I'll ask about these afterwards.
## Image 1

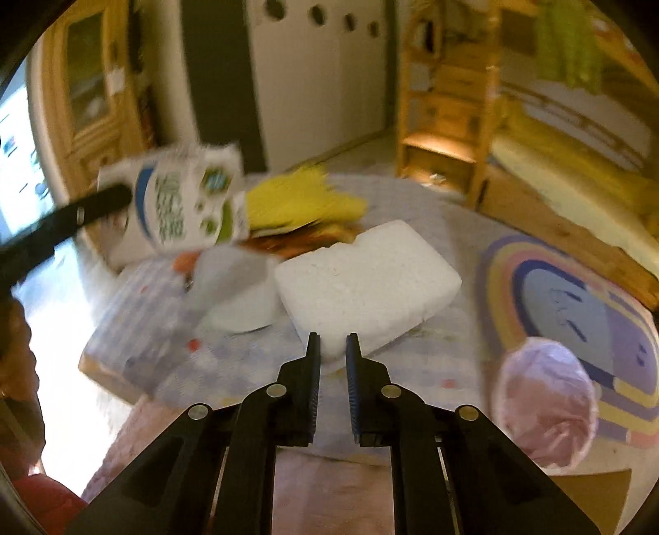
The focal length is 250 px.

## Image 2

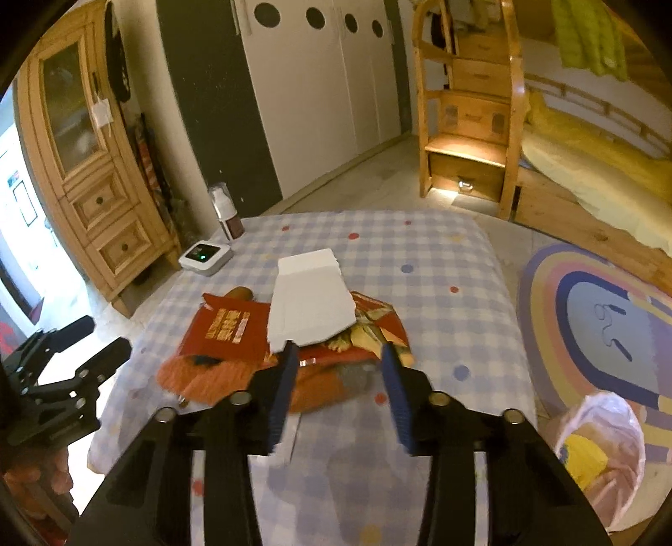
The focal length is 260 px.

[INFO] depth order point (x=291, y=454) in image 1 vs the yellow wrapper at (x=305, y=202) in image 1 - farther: The yellow wrapper at (x=305, y=202) in image 1
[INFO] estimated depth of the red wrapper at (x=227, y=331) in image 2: 0.210 m
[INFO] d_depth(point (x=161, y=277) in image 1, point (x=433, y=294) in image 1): 0.157 m
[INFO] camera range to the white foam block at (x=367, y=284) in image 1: 0.146 m
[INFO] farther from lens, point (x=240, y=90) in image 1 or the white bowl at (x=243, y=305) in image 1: Point (x=240, y=90) in image 1
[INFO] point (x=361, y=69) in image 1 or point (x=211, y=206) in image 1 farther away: Point (x=361, y=69) in image 1
